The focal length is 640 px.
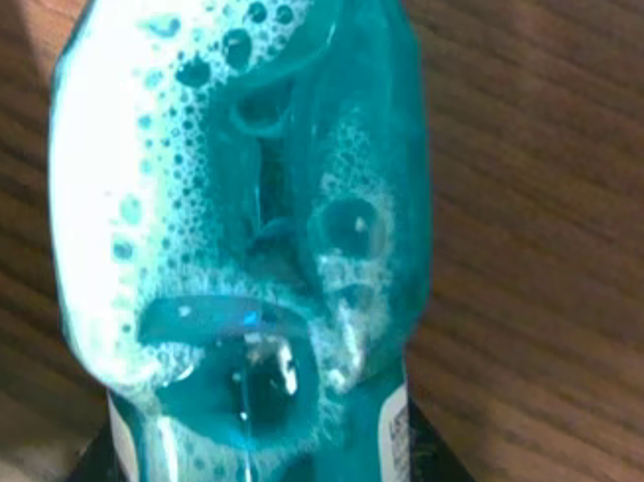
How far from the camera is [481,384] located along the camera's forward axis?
0.122 metres

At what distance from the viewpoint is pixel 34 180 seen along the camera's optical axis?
111 mm

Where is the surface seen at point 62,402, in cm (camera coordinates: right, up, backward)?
(-4.8, -3.0, -11.4)

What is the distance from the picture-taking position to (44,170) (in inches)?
4.38

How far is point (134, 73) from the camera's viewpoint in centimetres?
6.6

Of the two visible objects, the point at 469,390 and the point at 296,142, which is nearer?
the point at 296,142

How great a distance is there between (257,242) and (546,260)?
72mm

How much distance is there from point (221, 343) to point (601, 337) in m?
0.084

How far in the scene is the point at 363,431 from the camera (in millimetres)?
69

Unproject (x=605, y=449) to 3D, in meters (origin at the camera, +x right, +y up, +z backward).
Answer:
(0.051, -0.038, -0.125)

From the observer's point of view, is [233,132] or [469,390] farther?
[469,390]

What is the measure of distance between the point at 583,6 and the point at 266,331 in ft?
0.296

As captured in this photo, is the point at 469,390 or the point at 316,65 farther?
the point at 469,390

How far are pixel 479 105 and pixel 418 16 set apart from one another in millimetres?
19

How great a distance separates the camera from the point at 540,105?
4.70 inches

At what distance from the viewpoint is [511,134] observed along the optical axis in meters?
0.119

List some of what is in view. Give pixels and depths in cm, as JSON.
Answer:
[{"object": "blue bottle", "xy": [245, 225], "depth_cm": 6.6}]

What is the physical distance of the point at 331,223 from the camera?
6.8 centimetres
